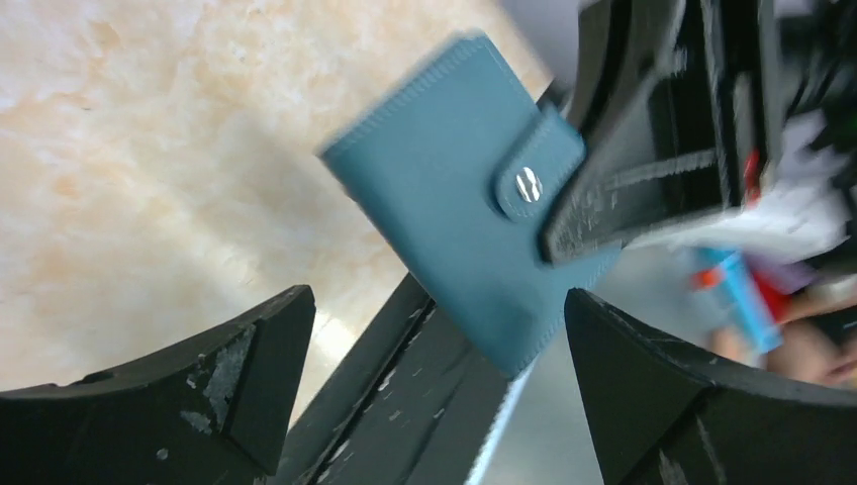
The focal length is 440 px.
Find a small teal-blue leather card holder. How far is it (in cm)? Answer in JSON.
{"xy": [430, 161], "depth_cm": 14.5}
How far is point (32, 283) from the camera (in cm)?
23.8
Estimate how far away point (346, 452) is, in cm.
32.5
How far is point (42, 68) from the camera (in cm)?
26.2
